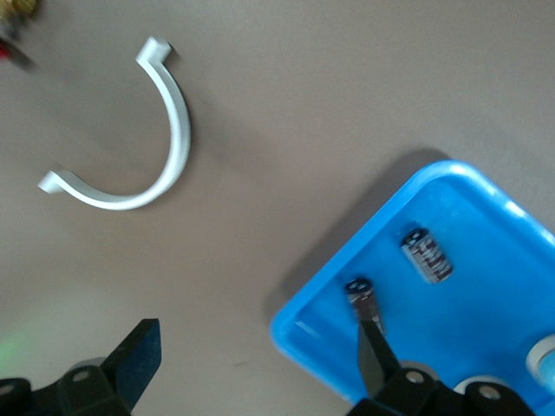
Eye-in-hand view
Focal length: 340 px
So how far is pixel (169, 164) from the white curved clip near (180, 137)? No need to be exact. Answer: 28 mm.
Camera distance of the white curved clip near (180, 137)? No need to be exact. Answer: 310 mm.
For this image, determine the depth of pixel (236, 300). No need to be exact. Answer: 388 mm.
Pixel (106, 306): less than 200 mm from camera? True or false? Answer: False.
With pixel (392, 213) as zero, what's the depth of pixel (338, 322)? No need to be exact. Answer: 81 mm.
Work out how far pixel (169, 164) is from the camera's viewpoint. No need to be exact. Answer: 318 mm.
Of the two, pixel (356, 32) and pixel (166, 152), which is closest to the camera? Answer: Pixel (356, 32).
For the log: distance between pixel (356, 32) and pixel (106, 306)? No need to be exact. Answer: 412 mm.
